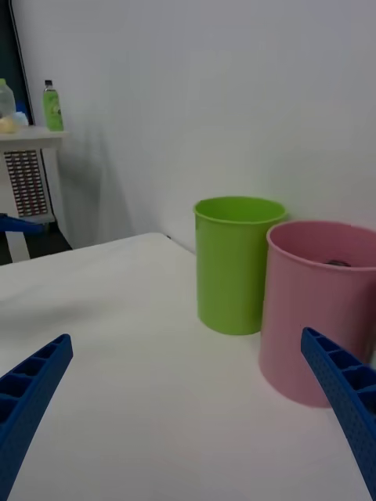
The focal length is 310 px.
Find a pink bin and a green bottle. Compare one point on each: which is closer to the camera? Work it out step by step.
Pink bin: at (317, 313), depth ≈ 36.7 cm
Green bottle: at (52, 106), depth ≈ 130.9 cm
Compare the depths: 36.7 < 130.9
Closer: pink bin
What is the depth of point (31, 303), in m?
0.67
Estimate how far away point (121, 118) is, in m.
1.15
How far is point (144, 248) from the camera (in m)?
0.94
